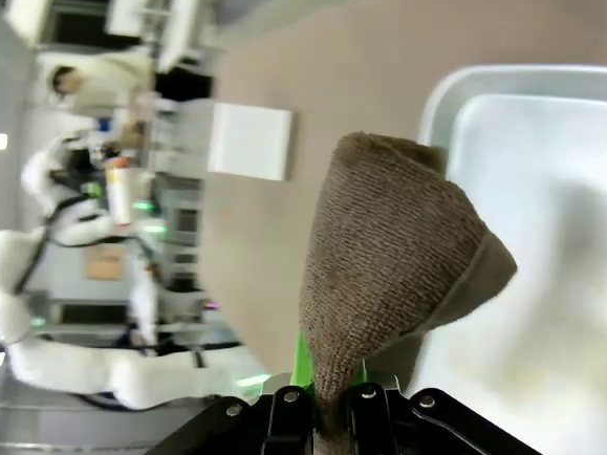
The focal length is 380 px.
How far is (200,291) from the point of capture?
2.334 meters

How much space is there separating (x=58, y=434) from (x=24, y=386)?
0.784 meters

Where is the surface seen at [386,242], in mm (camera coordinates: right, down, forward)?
(22, 4, 103)

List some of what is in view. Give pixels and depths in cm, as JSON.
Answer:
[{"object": "tray", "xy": [577, 116], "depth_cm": 21.0}, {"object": "cloth", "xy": [389, 253], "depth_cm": 10.1}]

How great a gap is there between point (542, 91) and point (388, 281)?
8.99 inches

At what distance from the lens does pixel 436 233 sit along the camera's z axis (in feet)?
0.324

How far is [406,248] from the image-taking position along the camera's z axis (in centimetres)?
10.0

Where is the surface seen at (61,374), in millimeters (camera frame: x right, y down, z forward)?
(-532, 316, 678)

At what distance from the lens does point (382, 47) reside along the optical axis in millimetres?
393

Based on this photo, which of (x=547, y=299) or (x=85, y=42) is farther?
(x=85, y=42)

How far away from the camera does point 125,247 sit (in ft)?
9.357

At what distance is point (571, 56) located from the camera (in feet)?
0.687

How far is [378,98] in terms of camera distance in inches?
15.70

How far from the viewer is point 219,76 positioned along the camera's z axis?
35.75 inches

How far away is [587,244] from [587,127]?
8.0 cm

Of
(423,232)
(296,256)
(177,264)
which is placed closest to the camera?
(423,232)

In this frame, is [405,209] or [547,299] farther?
[547,299]

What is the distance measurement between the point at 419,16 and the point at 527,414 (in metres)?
0.380
